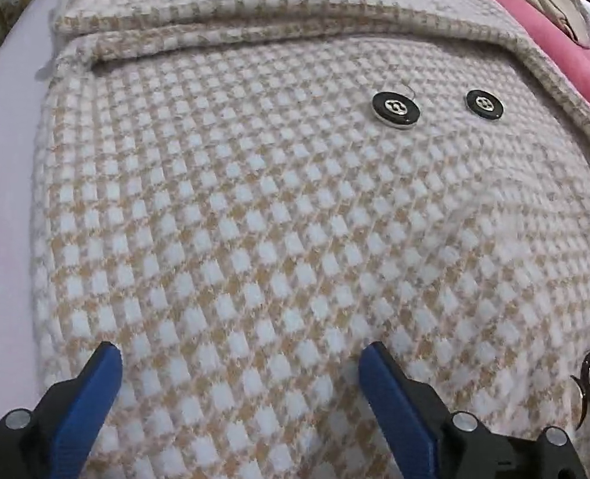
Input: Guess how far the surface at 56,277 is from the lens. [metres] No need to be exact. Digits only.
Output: 0.11
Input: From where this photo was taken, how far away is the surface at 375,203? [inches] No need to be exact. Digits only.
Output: 6
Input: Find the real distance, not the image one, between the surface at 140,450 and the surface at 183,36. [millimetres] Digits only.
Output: 219
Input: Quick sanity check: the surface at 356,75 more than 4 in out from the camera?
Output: Yep
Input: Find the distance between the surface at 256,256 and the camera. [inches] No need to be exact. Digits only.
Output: 5
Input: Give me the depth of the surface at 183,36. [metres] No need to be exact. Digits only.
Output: 0.19
